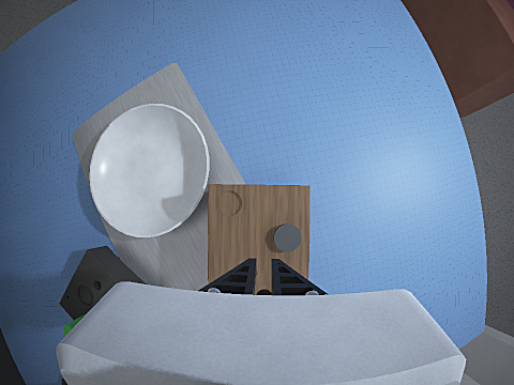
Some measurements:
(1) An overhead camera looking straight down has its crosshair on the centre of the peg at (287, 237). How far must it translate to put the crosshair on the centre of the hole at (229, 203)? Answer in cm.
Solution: 7.0
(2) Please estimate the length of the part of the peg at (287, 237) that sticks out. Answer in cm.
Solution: 0.8
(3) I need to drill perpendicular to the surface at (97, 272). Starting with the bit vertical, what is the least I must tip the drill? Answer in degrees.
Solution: 1
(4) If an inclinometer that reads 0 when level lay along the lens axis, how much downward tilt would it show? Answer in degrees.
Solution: 85
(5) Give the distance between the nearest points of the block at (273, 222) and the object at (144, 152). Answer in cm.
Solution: 0.9
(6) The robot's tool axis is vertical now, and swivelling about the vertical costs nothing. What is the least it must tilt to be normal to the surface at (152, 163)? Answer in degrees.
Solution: 0
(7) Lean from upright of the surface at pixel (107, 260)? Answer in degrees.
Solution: 0
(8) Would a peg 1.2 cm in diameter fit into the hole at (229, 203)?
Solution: Yes
